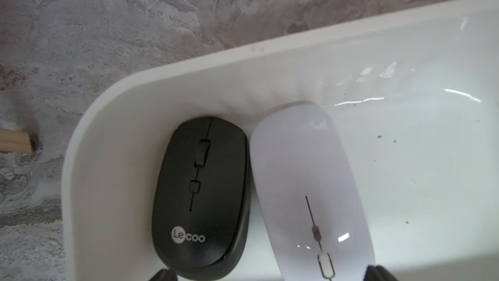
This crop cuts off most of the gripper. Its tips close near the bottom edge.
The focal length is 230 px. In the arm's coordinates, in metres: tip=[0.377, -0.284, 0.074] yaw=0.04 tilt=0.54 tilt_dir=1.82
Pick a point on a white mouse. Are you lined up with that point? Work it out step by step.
White mouse: pixel (307, 190)
Going straight down, the gripper lands at: (278, 245)
Gap right in the image ≈ 0.017 m
Gap up in the image ≈ 0.029 m
Image right, in the arm's axes = (cos(yaw), sin(yaw)) = (cos(0.04), sin(0.04)) = (0.999, 0.040)
Image up, in the arm's axes = (-sin(yaw), cos(yaw)) = (-0.040, 0.999)
Move = gap right × image right + gap up × image up = 0.017 × (0.999, 0.040) + 0.029 × (-0.040, 0.999) = (0.016, 0.030) m
Target = tip + move = (0.377, -0.284) + (0.016, 0.030) = (0.393, -0.254) m
Length of the move = √(0.016² + 0.030²) = 0.034 m
Lined up (within 0.02 m)? 0.034 ≥ 0.02, so no
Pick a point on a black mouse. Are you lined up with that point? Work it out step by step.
Black mouse: pixel (201, 207)
Going straight down, the gripper lands at: (278, 245)
Gap right in the image ≈ -0.042 m
Gap up in the image ≈ 0.021 m
Image right, in the arm's axes = (cos(yaw), sin(yaw)) = (cos(0.04), sin(0.04)) = (0.999, 0.040)
Image up, in the arm's axes = (-sin(yaw), cos(yaw)) = (-0.040, 0.999)
Move = gap right × image right + gap up × image up = -0.042 × (0.999, 0.040) + 0.021 × (-0.040, 0.999) = (-0.043, 0.019) m
Target = tip + move = (0.377, -0.284) + (-0.043, 0.019) = (0.334, -0.265) m
Length of the move = √((-0.043)² + 0.019²) = 0.047 m
Lined up (within 0.02 m)? 0.047 ≥ 0.02, so no
